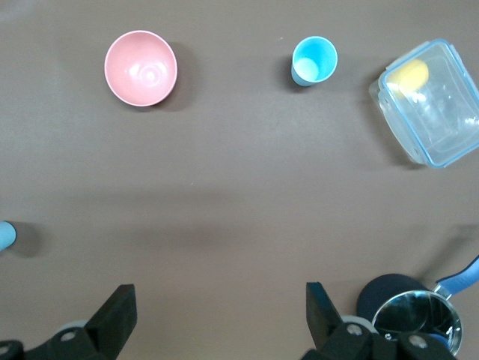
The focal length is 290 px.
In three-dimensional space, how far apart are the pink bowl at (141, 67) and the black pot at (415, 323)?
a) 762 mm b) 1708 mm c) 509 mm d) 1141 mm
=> a)
